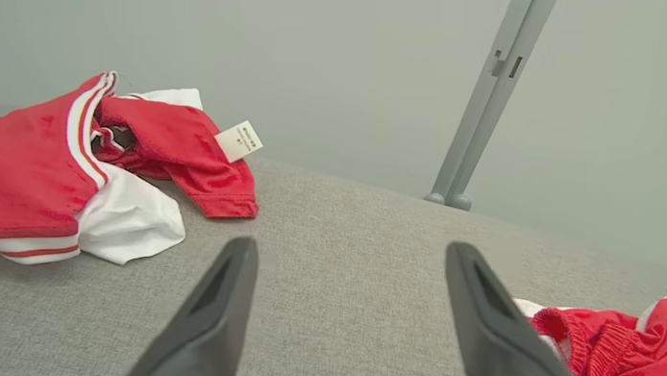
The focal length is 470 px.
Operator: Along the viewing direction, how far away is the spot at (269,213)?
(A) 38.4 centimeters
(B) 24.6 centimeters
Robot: (A) 38.4 centimeters
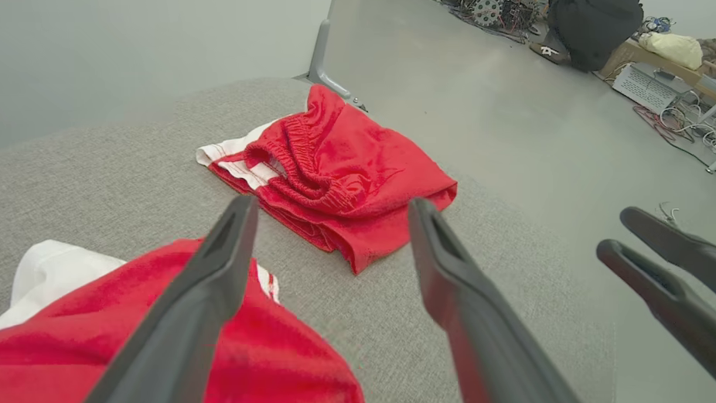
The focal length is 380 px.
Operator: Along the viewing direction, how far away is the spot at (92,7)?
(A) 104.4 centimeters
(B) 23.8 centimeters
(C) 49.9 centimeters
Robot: (C) 49.9 centimeters
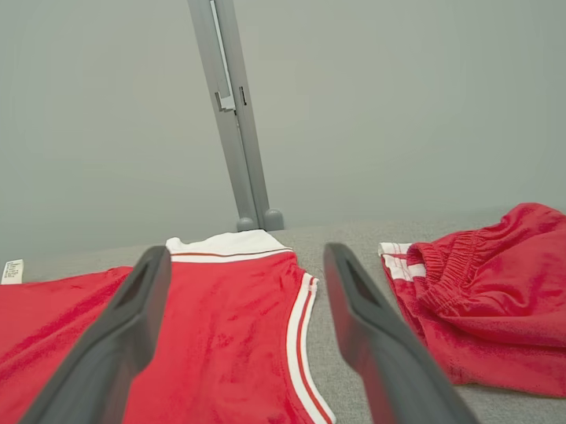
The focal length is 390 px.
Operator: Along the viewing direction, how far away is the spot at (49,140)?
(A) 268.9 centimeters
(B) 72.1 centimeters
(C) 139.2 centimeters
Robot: (B) 72.1 centimeters
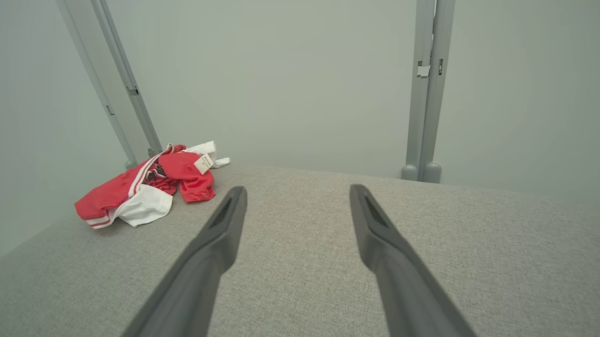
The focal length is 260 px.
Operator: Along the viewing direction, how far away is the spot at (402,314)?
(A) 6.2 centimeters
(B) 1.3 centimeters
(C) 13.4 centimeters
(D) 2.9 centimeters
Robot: (A) 6.2 centimeters
